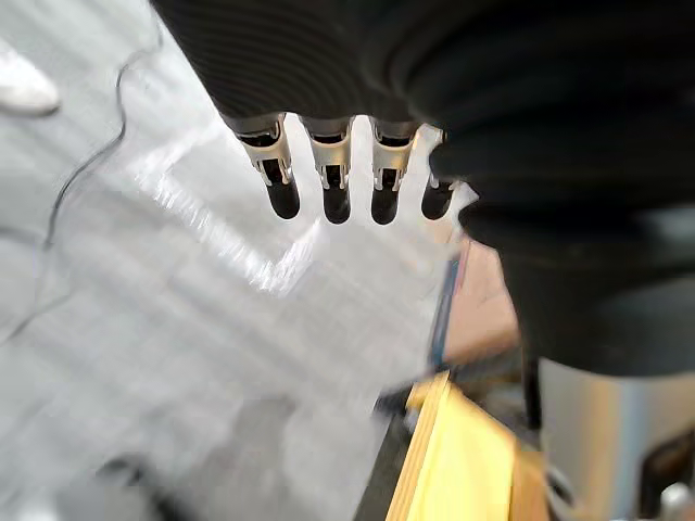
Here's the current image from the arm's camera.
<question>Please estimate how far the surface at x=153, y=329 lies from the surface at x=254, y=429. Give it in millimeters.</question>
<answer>230 millimeters</answer>
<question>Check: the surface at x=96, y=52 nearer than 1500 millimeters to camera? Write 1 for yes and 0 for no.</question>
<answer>1</answer>
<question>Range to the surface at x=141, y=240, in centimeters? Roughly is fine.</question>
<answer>58 centimeters</answer>
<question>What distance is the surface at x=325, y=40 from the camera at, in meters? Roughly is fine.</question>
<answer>0.06 meters</answer>
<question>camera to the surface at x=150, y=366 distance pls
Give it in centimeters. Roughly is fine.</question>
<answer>50 centimeters</answer>
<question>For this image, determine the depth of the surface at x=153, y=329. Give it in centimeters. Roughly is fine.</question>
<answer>52 centimeters</answer>
